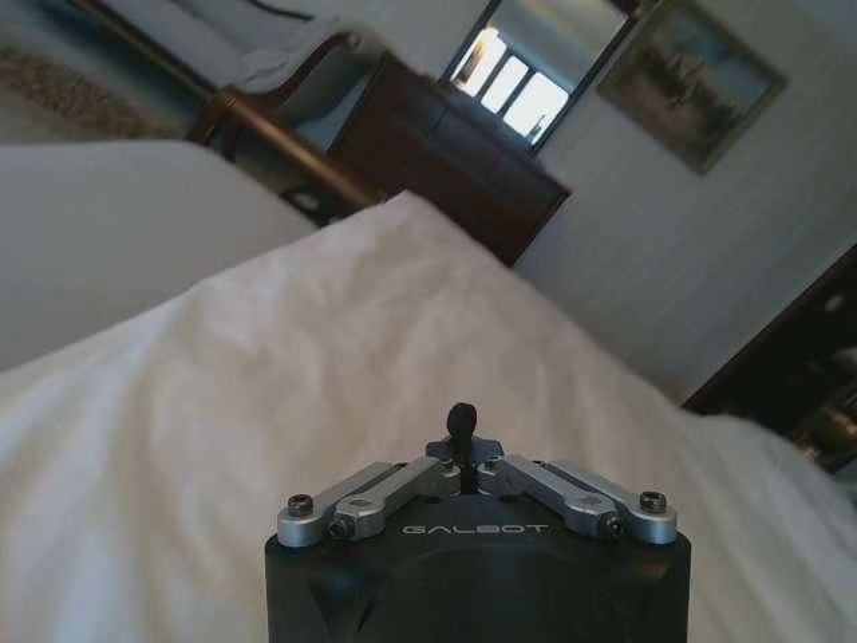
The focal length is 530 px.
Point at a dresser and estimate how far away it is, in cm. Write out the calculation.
Location: (411, 137)
Edges: (357, 104), (548, 218)
Span in the image = sqrt((548 - 357)**2 + (218 - 104)**2) = 222 px
True span ~ 113.6 cm
Depth = focal length * true span / span in the image = 530 * 113.6 / 222 = 271.2 cm
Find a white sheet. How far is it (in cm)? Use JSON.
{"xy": [158, 441], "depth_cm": 31.4}
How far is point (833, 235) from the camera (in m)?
3.066
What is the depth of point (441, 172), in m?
2.743
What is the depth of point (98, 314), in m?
0.615
